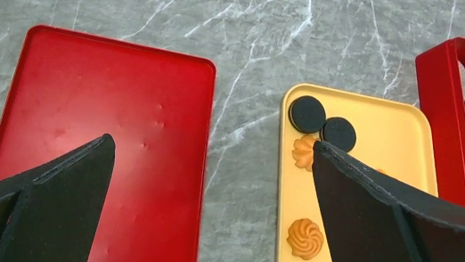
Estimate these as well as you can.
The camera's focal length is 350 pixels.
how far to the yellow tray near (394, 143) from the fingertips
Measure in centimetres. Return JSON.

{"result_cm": 38.1}

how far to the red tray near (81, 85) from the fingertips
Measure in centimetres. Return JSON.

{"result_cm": 25.7}

